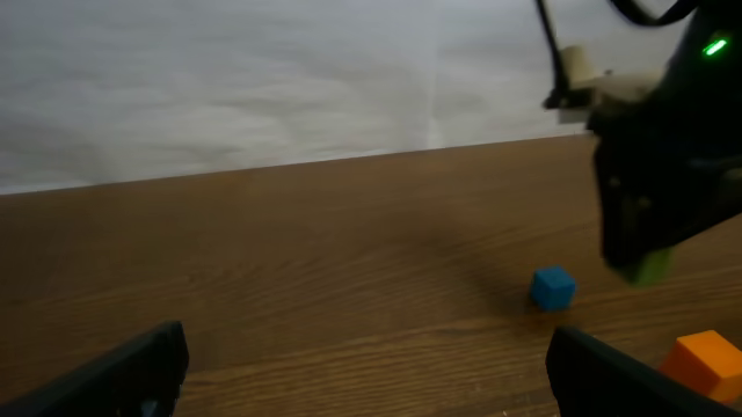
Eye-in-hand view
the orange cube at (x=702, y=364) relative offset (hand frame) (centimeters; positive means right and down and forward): [19, 10, 10]
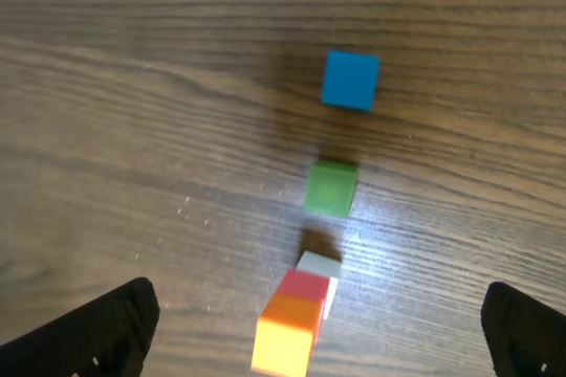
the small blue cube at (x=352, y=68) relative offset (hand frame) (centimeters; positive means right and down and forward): [2, -5, 11]
